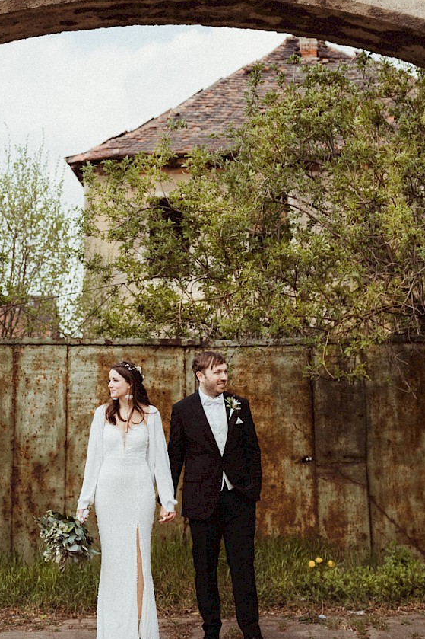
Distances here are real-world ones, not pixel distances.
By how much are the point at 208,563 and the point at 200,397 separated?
3.15 ft

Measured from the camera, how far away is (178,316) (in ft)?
25.3

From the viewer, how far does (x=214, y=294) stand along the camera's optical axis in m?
7.61

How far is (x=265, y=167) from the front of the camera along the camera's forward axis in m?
7.20

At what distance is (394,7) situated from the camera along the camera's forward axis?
6656 millimetres

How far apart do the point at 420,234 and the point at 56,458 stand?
10.3 ft

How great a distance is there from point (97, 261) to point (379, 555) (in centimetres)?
351

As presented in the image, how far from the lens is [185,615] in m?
6.22

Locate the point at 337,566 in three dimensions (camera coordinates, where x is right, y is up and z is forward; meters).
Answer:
(0.90, -1.76, 6.83)

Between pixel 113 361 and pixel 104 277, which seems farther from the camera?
pixel 104 277

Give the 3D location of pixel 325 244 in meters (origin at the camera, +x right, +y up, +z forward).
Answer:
(0.82, 0.55, 6.63)

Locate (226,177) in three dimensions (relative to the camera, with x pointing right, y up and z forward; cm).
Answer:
(11, 117, 744)

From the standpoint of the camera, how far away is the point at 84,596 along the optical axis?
6.31m

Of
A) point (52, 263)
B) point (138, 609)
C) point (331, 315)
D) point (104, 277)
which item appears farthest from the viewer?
point (52, 263)

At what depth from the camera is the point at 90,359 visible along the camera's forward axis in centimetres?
708

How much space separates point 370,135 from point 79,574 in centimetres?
377

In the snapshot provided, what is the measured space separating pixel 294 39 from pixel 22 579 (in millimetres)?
12739

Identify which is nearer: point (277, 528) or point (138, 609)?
point (138, 609)

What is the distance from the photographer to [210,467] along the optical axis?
5539 millimetres

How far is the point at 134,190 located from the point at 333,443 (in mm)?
2843

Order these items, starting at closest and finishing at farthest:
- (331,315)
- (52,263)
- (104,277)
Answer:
(331,315) < (104,277) < (52,263)

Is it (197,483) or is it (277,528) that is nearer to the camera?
(197,483)

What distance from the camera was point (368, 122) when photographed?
260 inches
